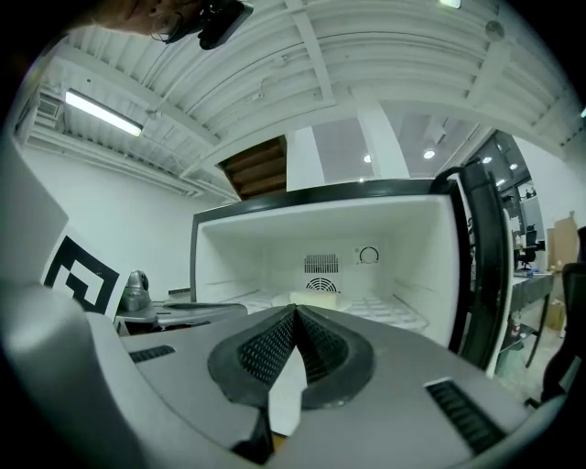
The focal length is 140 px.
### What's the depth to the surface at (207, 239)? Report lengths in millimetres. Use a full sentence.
Looking through the camera, the surface at (207, 239) is about 312 mm away.

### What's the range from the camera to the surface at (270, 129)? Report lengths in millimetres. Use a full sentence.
From the lens, the surface at (270, 129) is about 2161 mm away.

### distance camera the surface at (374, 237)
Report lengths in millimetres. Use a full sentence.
The z-distance from the camera to the surface at (374, 237) is 346 mm.

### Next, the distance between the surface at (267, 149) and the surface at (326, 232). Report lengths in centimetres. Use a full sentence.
Going straight from the surface at (267, 149) to the surface at (326, 232) covers 315.6 cm.

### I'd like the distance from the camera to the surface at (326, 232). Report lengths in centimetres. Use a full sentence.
In camera coordinates, the surface at (326, 232) has a depth of 32.6 cm.

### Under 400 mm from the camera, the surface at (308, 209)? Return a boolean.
True

